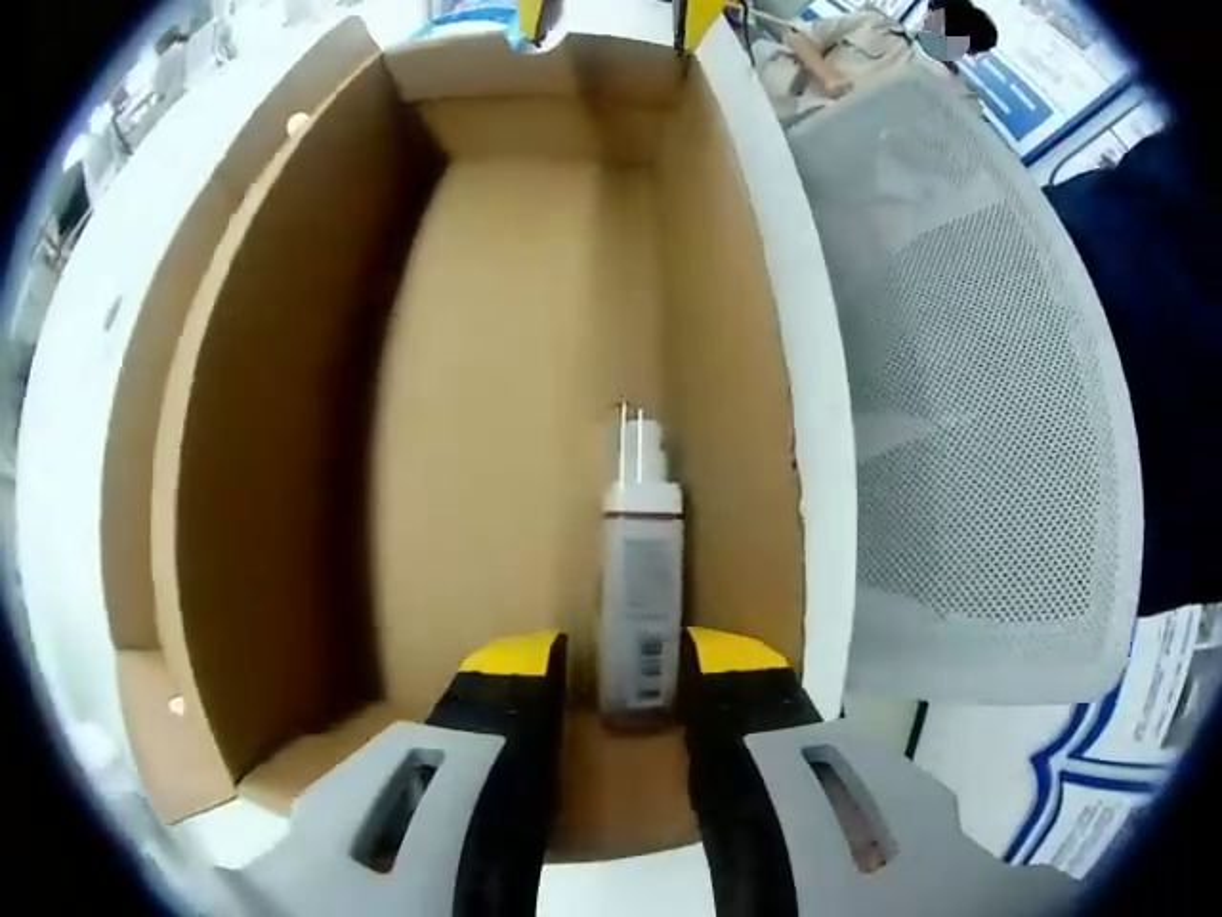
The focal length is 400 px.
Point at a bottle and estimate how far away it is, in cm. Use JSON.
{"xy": [642, 505], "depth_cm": 13.5}
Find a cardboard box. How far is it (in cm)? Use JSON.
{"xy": [503, 243], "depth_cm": 17.1}
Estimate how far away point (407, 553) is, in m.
0.137
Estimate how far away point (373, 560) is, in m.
0.133
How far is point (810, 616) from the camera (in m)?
0.170
